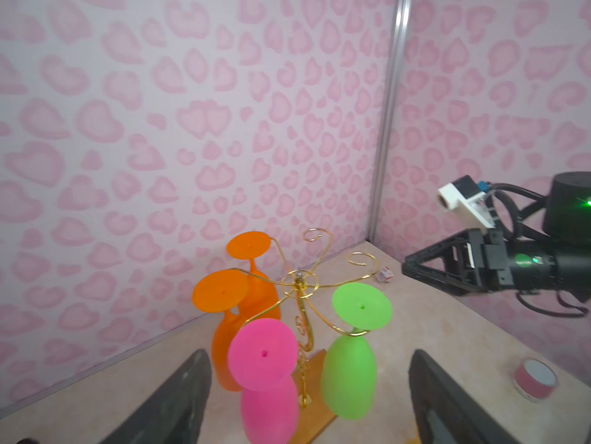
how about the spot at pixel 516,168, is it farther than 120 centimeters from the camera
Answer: No.
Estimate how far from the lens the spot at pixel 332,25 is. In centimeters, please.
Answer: About 65.4 centimeters.
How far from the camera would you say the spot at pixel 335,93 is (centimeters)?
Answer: About 73.5 centimeters.
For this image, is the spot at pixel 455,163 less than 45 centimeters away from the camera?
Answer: No.
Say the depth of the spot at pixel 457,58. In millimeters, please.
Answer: About 648 millimeters.
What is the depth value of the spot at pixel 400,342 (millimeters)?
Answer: About 643 millimeters.
